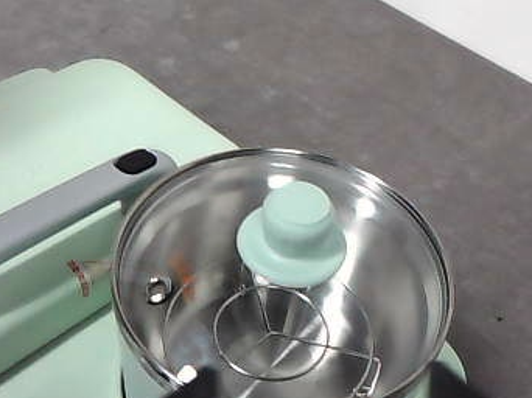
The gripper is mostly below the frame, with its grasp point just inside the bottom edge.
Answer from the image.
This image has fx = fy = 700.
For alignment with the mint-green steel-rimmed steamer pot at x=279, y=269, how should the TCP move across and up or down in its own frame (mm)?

It's 18 mm to the left and 56 mm down in the gripper's frame.

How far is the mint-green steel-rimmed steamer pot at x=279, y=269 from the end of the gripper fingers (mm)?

Distance is 176 mm.

